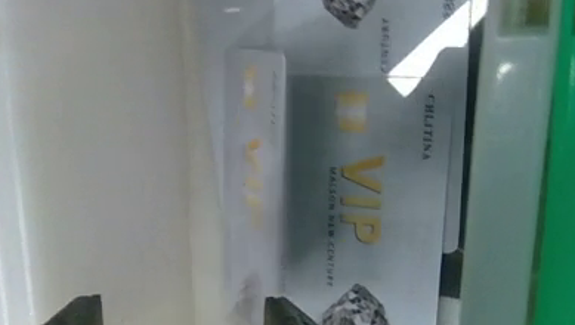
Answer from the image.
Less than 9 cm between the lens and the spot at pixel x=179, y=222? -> no
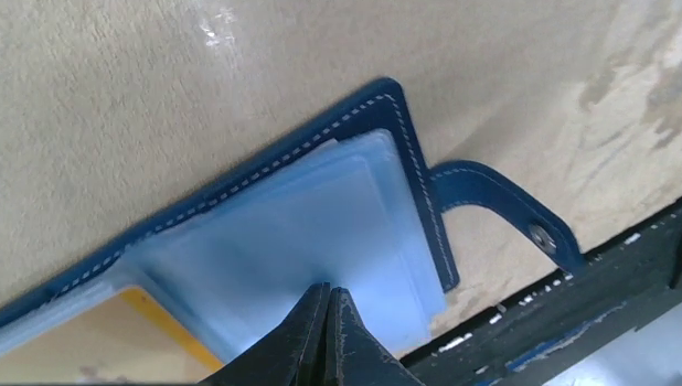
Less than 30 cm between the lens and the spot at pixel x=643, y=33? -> yes
